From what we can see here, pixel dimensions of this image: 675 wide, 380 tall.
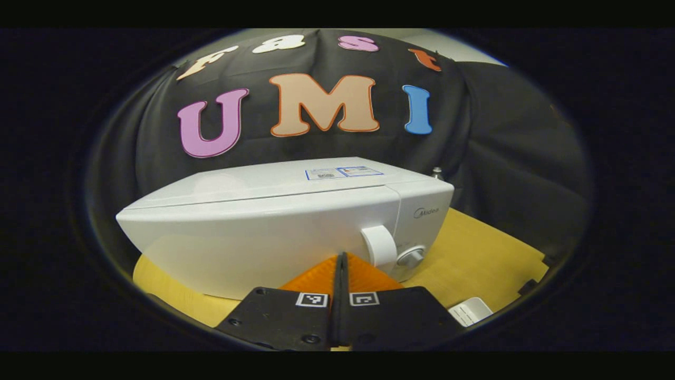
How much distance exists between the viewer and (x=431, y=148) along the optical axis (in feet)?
1.837

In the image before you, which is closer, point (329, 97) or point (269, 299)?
point (269, 299)

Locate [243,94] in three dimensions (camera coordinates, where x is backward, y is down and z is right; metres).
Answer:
(-0.378, -0.360, -0.302)

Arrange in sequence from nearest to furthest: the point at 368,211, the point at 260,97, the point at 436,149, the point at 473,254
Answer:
the point at 368,211
the point at 473,254
the point at 260,97
the point at 436,149

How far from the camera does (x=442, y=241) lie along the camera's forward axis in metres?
0.342

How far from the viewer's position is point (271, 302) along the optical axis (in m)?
0.060

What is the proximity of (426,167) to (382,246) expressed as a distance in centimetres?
55.0

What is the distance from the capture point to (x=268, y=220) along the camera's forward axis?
0.108m

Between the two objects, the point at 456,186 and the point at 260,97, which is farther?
the point at 456,186

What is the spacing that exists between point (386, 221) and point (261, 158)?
475 mm

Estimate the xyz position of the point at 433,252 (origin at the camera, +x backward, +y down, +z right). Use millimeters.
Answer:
(-308, 145, 209)

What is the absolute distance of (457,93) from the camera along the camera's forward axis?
472 millimetres

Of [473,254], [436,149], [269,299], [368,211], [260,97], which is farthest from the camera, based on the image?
[436,149]

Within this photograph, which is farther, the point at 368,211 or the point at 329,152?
the point at 329,152

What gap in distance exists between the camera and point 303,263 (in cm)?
13.3

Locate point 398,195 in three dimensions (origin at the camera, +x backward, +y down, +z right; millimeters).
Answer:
(-133, 1, 50)

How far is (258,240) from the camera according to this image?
112 mm

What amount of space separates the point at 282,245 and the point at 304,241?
0.017 m

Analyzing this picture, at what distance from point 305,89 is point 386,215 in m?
0.515

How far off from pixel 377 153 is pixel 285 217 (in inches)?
20.04

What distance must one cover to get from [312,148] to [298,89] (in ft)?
0.758

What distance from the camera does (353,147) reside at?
54.0 centimetres

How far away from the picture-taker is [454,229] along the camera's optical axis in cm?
39.2
